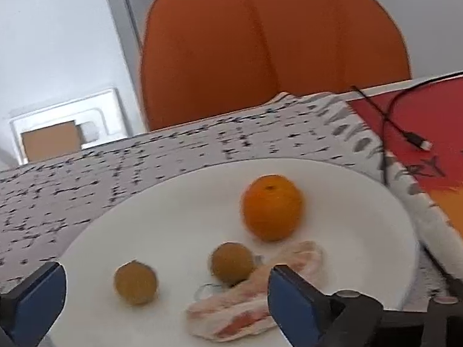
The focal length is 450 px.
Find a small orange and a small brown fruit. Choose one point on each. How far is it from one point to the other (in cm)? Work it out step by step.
Small orange: at (273, 204), depth ≈ 27.1 cm
Small brown fruit: at (136, 281), depth ≈ 25.8 cm
Difference in the image plane ≈ 9.4 cm
Depth difference = 27.1 - 25.8 = 1.3 cm
Straight-line distance = sqrt(difference in the image plane^2 + depth difference^2) = sqrt(9.4^2 + 1.3^2) = 9.5 cm
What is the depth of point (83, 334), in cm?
22.2
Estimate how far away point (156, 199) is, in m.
0.322
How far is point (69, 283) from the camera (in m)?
0.256
